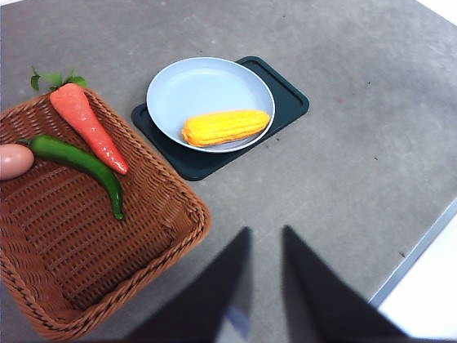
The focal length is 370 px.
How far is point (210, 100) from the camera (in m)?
0.622
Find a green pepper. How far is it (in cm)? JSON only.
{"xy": [81, 165], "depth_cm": 46.8}
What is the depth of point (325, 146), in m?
0.609
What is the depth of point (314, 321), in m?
0.072
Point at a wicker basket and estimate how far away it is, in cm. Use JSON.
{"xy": [65, 253], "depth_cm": 42.5}
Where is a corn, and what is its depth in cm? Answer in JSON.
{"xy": [226, 126], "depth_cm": 54.3}
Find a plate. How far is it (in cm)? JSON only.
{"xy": [195, 81], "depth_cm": 64.1}
